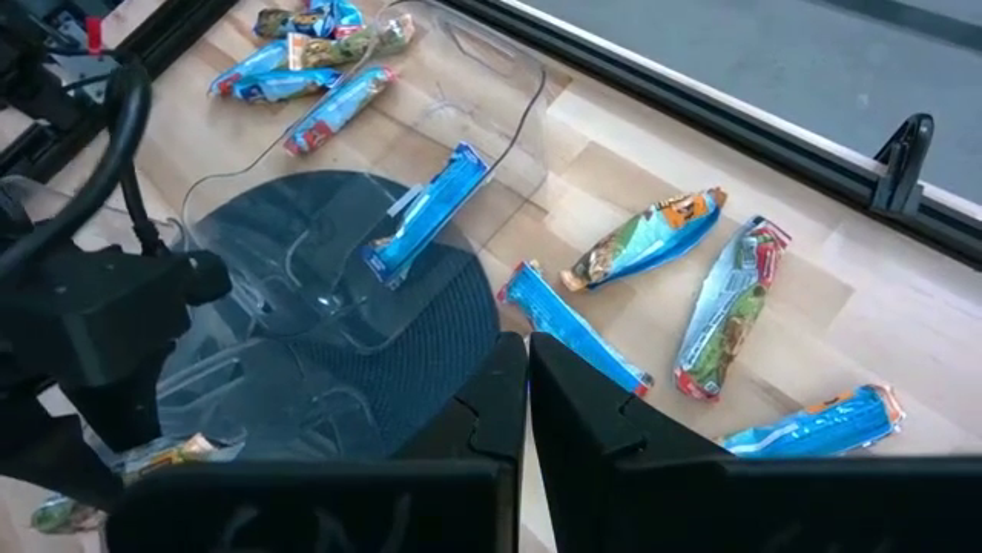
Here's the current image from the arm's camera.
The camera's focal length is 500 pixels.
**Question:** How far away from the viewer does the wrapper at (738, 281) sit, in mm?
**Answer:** 339 millimeters

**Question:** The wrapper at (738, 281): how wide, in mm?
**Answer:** 40 millimeters

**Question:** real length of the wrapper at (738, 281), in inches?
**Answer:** 5.1 inches

